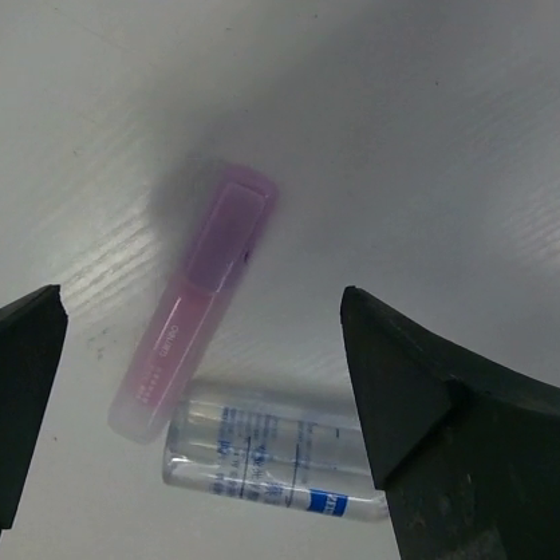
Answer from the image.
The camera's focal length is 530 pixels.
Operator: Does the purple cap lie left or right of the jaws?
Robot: right
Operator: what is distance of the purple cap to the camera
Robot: roughly 0.192 metres
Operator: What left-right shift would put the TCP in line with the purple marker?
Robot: left: 0.003 metres
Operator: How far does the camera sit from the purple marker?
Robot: roughly 0.204 metres
